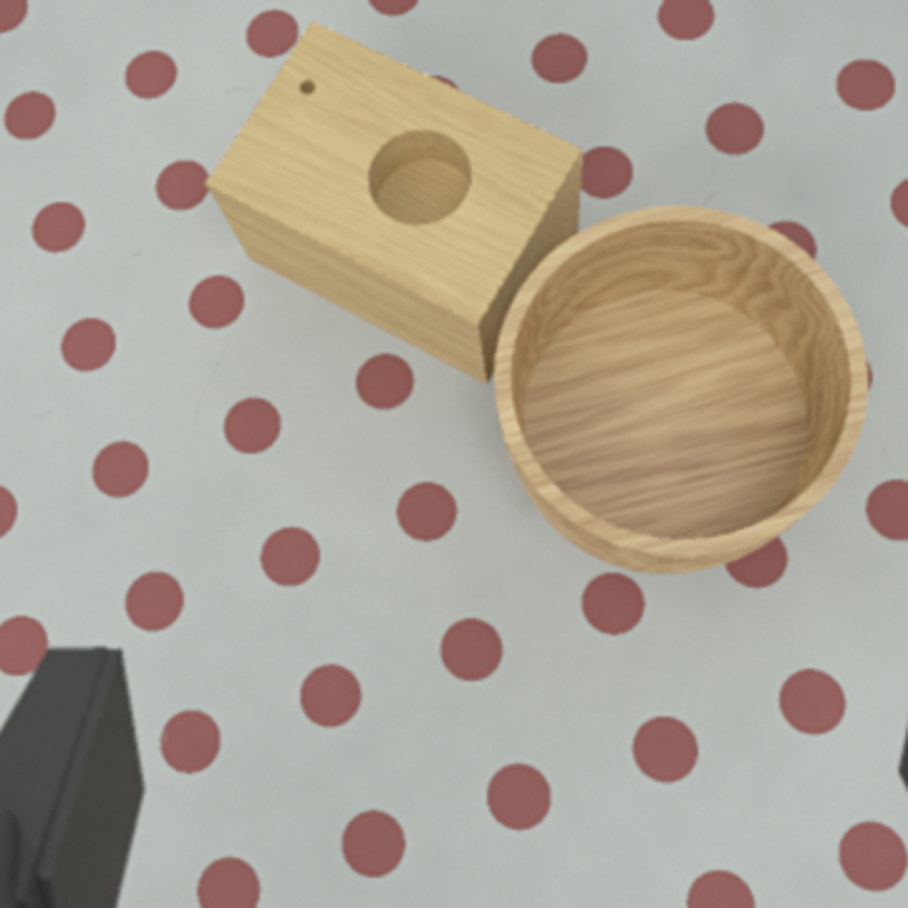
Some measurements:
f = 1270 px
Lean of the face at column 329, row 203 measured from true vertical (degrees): 90
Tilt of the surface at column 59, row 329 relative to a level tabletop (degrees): 0
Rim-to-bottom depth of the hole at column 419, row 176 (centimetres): 2.0
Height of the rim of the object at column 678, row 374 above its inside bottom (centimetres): 4.8
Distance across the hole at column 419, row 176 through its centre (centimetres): 3.1
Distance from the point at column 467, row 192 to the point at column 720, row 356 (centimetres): 9.7
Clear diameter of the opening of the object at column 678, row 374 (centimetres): 9.4
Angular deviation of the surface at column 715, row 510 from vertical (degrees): 90
